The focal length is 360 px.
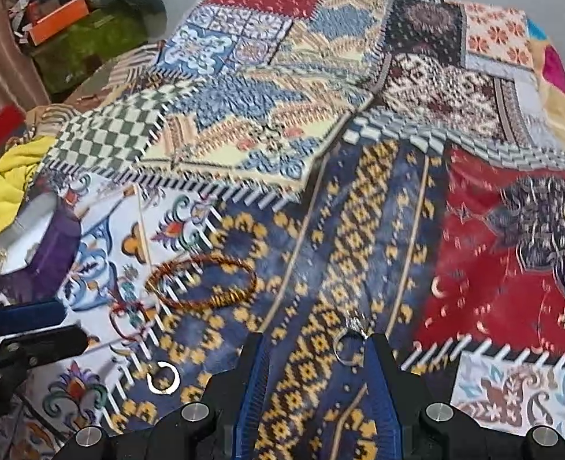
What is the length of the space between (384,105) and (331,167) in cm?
20.0

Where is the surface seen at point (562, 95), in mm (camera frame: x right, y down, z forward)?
(486, -252, 454)

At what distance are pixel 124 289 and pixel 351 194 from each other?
6.63 inches

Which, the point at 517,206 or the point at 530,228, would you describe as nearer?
the point at 530,228

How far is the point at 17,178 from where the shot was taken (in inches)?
18.60

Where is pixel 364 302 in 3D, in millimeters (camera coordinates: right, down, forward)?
(48, 43, 203)

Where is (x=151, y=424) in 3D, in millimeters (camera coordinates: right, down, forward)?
(-74, 104, 164)

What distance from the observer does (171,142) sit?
305 mm

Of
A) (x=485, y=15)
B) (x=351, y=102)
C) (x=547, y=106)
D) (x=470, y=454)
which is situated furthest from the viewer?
(x=485, y=15)

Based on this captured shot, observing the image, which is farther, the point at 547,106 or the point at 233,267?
the point at 547,106

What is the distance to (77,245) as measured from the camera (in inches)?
10.40

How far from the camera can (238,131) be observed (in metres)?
0.283

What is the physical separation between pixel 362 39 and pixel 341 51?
0.046 meters

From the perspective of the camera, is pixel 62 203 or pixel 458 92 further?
pixel 458 92

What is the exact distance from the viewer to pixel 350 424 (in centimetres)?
14.4

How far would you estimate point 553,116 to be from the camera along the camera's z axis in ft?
1.373

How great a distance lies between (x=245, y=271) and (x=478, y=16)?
63.9 centimetres

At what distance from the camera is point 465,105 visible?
43.0 cm

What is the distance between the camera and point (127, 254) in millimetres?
249

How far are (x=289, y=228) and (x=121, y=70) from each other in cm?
105.3

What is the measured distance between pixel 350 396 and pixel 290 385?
0.033 meters

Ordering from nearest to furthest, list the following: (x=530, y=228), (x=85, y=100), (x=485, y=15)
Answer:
(x=530, y=228) → (x=485, y=15) → (x=85, y=100)

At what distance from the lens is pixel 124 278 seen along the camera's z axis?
236 mm
